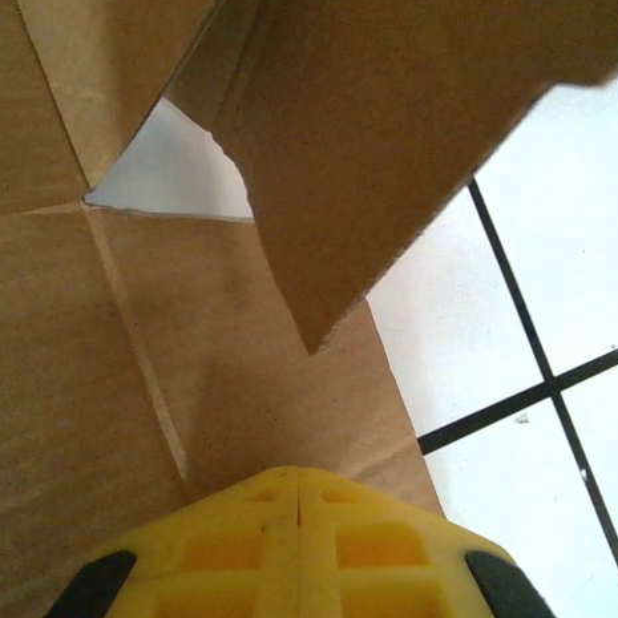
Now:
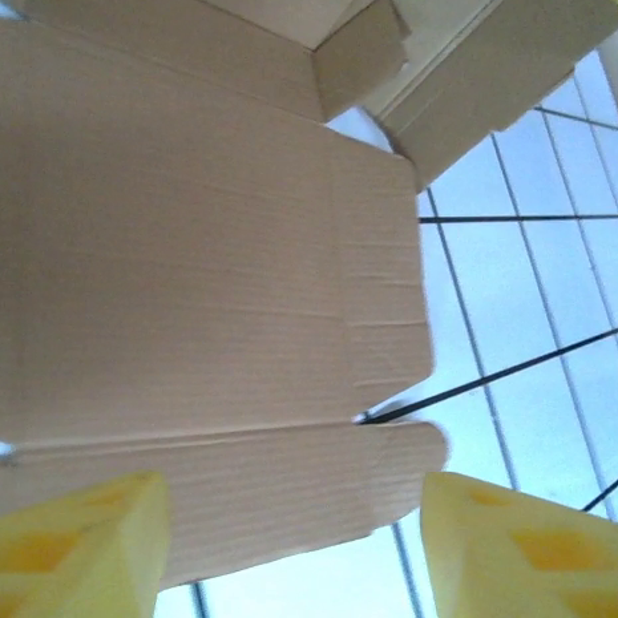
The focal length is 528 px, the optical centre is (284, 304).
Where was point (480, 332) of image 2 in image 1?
[537, 276]
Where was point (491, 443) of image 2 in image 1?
[579, 538]
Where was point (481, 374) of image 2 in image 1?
[545, 371]
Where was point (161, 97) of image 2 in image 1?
out of view
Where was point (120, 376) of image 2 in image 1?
out of view
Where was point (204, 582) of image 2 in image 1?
out of view
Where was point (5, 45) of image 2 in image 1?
out of view
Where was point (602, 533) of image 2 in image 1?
on the gripper
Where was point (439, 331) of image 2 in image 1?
[419, 282]
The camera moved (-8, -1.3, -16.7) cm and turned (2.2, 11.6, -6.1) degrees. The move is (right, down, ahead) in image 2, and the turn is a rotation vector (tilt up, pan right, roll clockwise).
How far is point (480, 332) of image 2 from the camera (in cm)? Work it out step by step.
Match in image 1: (537, 276)
Lens distortion: small
Without the rotation = (537, 276) rotated by (-2.2, -11.6, 6.1) degrees = (416, 317)
Parallax in x = 416 - 480 = -64 px
Pixels from centre = 416 - 284 = 132 px
Depth = (focal length × move right - pixels from centre × move ahead) / parallax = (528 × (-8) - 132 × (-16.7)) / (-64) = (-4224 - (-2204.4)) / (-64) = -2019.6 / (-64) = 31.6 cm
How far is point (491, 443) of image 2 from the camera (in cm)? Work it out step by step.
Match in image 1: (579, 538)
Lens distortion: small
Without the rotation = (579, 538) rotated by (-2.2, -11.6, 6.1) degrees = (431, 565)
Parallax in y = 565 - 443 = 122 px
Pixels from centre = 565 - 304 = 261 px
Depth = (focal length × move down - pixels from centre × move ahead) / parallax = (528 × (-1.3) - 261 × (-16.7)) / 122 = (-686.4 - (-4358.7)) / 122 = 3672.3 / 122 = 30.1 cm
